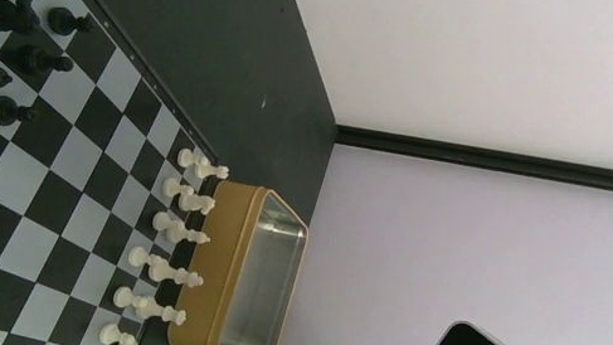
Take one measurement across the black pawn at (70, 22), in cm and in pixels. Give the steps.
Real span ~ 2.4 cm
Opposite edges: (48, 22), (92, 22)
Span in pixels = 92 - 48 = 44 px
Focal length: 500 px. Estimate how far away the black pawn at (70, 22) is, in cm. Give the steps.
Distance from the camera = focal length * real span / span in pixels = 500 * 2.4 / 44 = 27.3 cm
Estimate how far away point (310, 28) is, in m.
0.729
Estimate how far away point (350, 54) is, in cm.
76.4
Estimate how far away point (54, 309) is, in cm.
32.0
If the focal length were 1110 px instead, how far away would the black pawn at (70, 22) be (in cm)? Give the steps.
Distance from the camera = focal length * real span / span in pixels = 1110 * 2.4 / 44 = 60.5 cm
